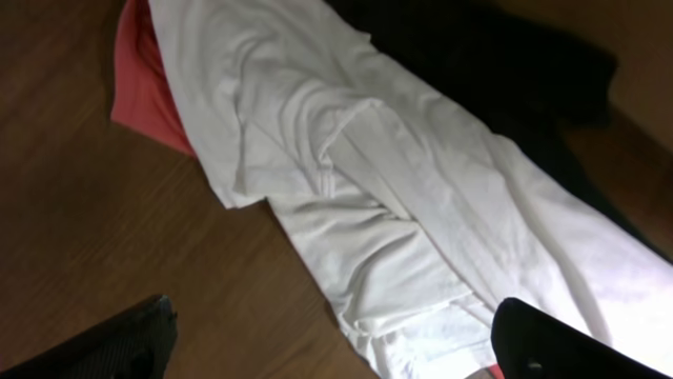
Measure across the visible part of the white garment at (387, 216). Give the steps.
Real span ≈ 19.9 cm
Opposite edges: (326, 295), (468, 114)
Span in the image = sqrt((468 - 326)^2 + (295 - 114)^2) = 230 px
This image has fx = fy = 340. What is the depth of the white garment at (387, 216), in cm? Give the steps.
Distance = focal length * real span / span in the image = 340 * 19.9 / 230 = 29.4 cm
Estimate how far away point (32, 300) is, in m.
0.277
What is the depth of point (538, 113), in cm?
31.2
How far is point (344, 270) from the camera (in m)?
0.289
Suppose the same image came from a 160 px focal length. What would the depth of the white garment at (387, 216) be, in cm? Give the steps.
Distance = focal length * real span / span in the image = 160 * 19.9 / 230 = 13.8 cm
